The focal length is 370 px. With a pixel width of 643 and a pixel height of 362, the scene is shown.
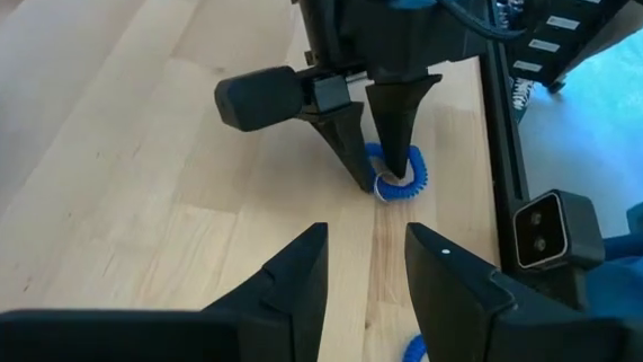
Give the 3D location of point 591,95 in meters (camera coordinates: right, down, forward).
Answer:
(1.115, -0.353, 1.452)

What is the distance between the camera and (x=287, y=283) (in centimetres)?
6.8

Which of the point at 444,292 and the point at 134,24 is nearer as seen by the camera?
the point at 444,292

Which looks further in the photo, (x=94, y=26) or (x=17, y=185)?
(x=94, y=26)

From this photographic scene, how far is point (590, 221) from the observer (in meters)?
0.215

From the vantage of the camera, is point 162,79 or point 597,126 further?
point 597,126

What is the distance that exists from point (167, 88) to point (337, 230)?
180 mm

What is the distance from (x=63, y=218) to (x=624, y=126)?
70.57 inches

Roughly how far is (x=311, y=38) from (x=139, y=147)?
148mm

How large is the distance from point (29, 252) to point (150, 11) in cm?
23.1

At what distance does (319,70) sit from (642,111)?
1.809 metres

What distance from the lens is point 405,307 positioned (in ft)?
0.766

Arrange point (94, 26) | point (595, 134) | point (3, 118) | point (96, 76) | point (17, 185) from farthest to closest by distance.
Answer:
point (595, 134) > point (94, 26) > point (96, 76) > point (3, 118) > point (17, 185)

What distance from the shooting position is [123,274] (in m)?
0.223

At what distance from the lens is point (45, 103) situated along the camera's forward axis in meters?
0.276

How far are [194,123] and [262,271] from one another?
0.235 meters

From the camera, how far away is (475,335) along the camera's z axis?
64 millimetres

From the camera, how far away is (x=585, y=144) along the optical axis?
1.305 meters

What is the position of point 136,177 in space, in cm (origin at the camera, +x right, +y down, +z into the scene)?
(-12.8, -0.2, 25.5)

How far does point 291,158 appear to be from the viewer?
0.278 meters

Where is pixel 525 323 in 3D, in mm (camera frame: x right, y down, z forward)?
(30, 21, 53)

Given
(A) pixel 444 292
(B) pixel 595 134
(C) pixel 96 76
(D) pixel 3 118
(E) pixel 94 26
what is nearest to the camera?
(A) pixel 444 292

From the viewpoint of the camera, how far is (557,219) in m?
0.218
